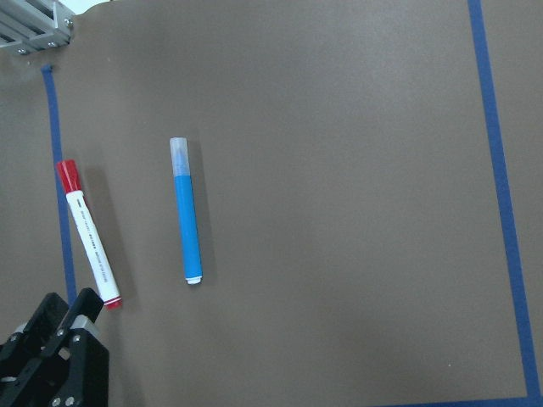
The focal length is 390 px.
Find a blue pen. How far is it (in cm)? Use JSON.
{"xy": [178, 143], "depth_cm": 35.8}
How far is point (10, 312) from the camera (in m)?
0.391
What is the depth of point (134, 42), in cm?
37.9
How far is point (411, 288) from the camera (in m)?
0.329
